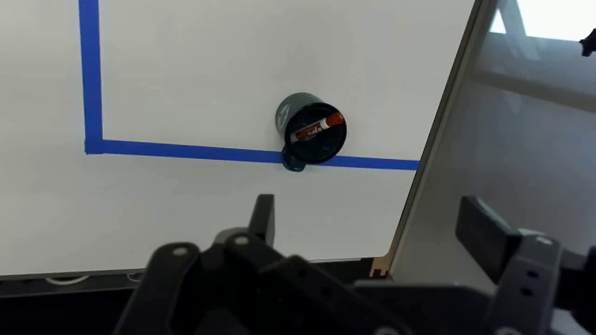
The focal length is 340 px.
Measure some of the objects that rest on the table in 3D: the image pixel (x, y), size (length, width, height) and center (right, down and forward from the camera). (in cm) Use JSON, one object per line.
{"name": "dark green mug", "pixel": [298, 110], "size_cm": [12.7, 10.3, 9.6], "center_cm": [0.4, -6.3, 57.7]}

